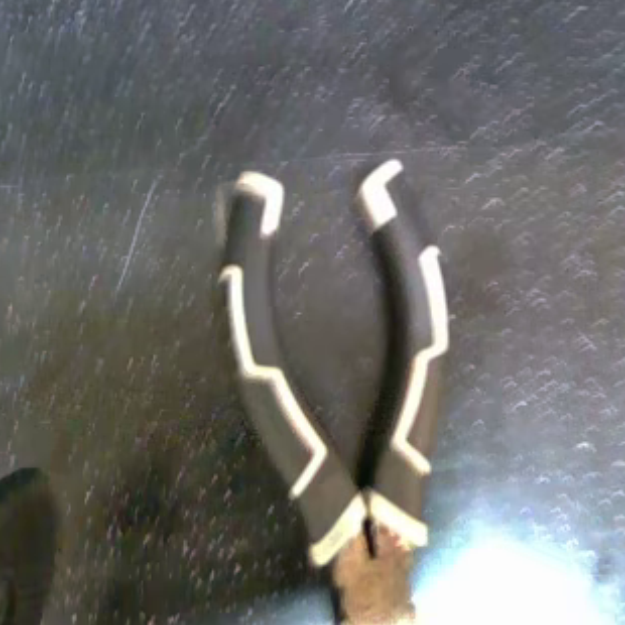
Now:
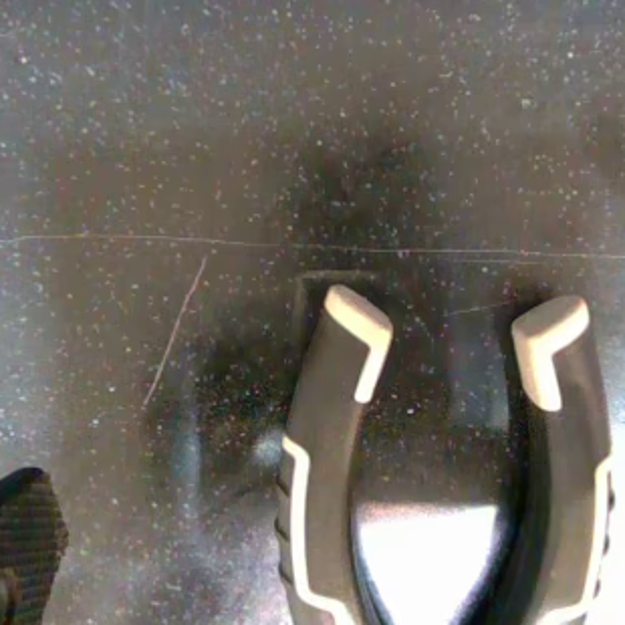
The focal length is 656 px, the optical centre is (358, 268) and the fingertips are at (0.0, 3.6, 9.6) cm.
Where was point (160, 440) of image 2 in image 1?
[132, 309]
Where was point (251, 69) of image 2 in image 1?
[172, 68]
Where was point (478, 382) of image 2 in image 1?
[348, 238]
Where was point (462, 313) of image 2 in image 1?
[328, 195]
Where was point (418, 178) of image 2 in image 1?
[286, 119]
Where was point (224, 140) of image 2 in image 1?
[160, 109]
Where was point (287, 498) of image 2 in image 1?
[227, 307]
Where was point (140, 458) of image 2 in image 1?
[117, 325]
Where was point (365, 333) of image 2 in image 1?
[262, 187]
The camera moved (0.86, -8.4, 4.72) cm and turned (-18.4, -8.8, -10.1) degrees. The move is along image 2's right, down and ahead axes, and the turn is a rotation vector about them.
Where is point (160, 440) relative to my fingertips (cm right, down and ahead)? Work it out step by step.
Same point in image 1: (132, 309)
Lens distortion: small
Corrected for the turn = (132, 309) rotated by (18.4, 8.8, 10.1) degrees = (248, 66)
Shift in y = 66 - 440 = -374 px
Pixels from centre = 66 - 268 = -202 px
Depth = (focal length × move down - pixels from centre × move ahead) / shift = (656 × (-8.4) - (-202) × 4.72) / (-374) = (-5510.4 - (-953.44)) / (-374) = -4556.96 / (-374) = 12.2 cm
Right of the camera = (x - centre x) × depth / focal length = (160 - 358) × 12.2 / 656 = -3.7 cm
Down from the camera = (y - centre y) × depth / focal length = (440 - 268) × 12.2 / 656 = 3.2 cm
Offset = (right, down, depth) - fingertips = (-3.7, 3.2, 12.2) - (0.0, 3.6, 9.6) = (-3.7, -0.4, 2.6) cm
Between the fingers? no
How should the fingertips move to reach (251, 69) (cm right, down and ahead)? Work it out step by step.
Same point in image 1: (172, 68)
Lens distortion: small
Corrected for the turn = (172, 68) rotated by (18.4, 8.8, 10.1) degrees = (318, -213)
Shift in y = -213 - 69 = -282 px
Pixels from centre = -213 - 268 = -481 px
Depth = (focal length × move down - pixels from centre × move ahead) / shift = (656 × (-8.4) - (-481) × 4.72) / (-282) = (-5510.4 - (-2270.32)) / (-282) = -3240.08 / (-282) = 11.5 cm
Right of the camera = (x - centre x) × depth / focal length = (251 - 358) × 11.5 / 656 = -1.9 cm
Down from the camera = (y - centre y) × depth / focal length = (69 - 268) × 11.5 / 656 = -3.5 cm
Offset = (right, down, depth) - fingertips = (-1.9, -3.5, 11.5) - (0.0, 3.6, 9.6) = (-1.9, -7.1, 1.9) cm
Between the fingers? no
